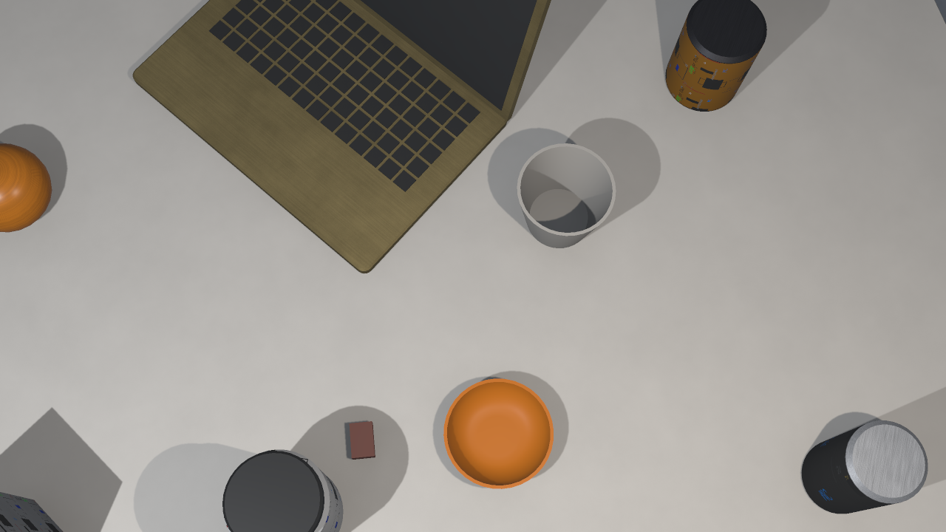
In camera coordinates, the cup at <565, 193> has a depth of 1.047 meters.
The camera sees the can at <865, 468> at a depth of 0.857 meters.
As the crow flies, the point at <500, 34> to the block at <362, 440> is 0.386 meters.
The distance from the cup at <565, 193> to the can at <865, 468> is 0.373 meters.
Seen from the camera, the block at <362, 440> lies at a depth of 0.966 meters.
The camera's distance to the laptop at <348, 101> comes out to 1.061 meters.
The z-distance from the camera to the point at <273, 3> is 1.092 meters.
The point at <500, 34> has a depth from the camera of 0.973 meters.
